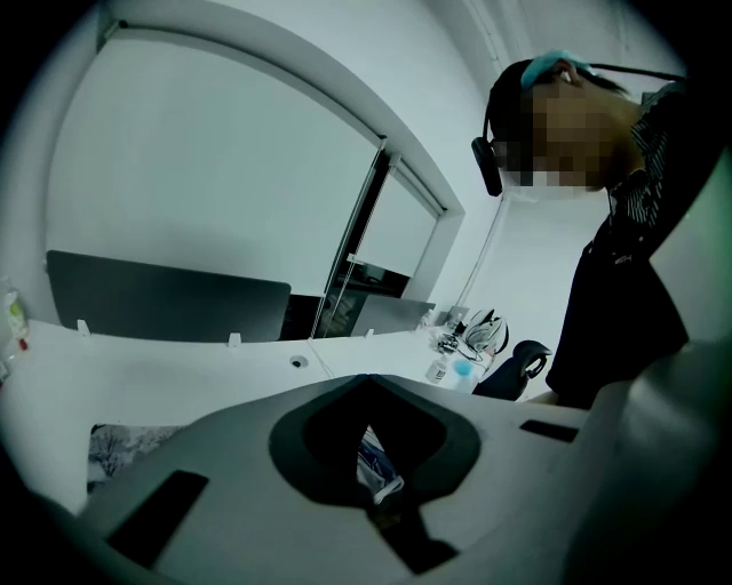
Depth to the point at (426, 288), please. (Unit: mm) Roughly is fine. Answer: 1337
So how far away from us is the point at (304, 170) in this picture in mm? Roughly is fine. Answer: 545
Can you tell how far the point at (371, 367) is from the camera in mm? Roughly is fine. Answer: 702
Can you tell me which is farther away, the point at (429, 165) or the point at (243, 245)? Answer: point at (429, 165)
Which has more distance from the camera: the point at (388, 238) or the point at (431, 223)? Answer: point at (431, 223)
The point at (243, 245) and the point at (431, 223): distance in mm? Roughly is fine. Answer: 1246
